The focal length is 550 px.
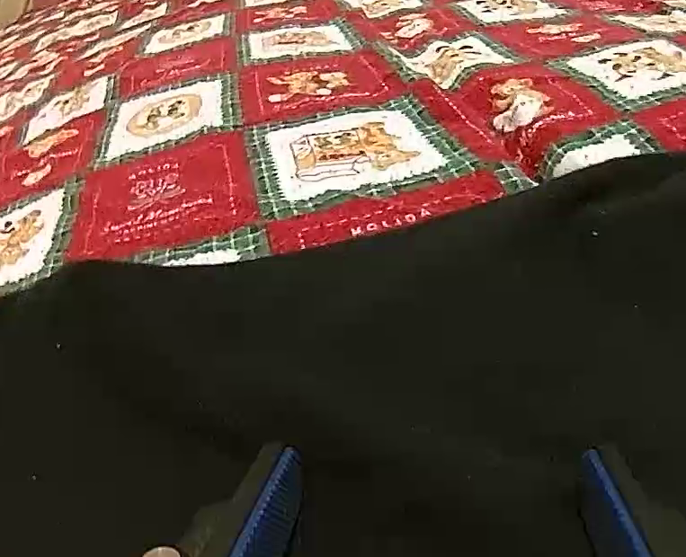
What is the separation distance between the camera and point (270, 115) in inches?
11.60

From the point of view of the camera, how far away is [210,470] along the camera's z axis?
11.4 cm

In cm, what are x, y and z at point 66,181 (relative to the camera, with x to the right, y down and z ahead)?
(-15.9, -5.6, 28.5)

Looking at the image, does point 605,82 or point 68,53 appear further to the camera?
point 68,53

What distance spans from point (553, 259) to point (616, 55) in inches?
8.17

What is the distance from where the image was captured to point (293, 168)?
0.810 ft

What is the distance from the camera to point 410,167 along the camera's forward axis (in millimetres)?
234

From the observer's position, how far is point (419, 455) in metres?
0.106

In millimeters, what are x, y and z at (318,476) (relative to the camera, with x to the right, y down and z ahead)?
(-6, 40, 108)

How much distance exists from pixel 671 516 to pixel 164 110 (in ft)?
1.105

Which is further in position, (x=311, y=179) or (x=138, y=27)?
(x=138, y=27)

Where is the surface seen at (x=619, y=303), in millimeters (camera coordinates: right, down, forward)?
(69, 6, 126)

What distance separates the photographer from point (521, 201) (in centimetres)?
15.6

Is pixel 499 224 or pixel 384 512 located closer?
pixel 384 512

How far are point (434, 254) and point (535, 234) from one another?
2.9 cm

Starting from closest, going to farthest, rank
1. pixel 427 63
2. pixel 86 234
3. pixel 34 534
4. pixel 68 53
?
1. pixel 34 534
2. pixel 86 234
3. pixel 427 63
4. pixel 68 53

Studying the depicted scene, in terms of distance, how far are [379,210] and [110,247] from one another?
0.115m

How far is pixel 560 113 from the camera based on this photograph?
23.4 cm

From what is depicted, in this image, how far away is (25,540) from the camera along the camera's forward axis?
10.4 cm

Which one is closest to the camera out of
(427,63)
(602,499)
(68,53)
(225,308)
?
(602,499)

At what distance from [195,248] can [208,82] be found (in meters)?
0.187

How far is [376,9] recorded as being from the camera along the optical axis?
44.7 centimetres
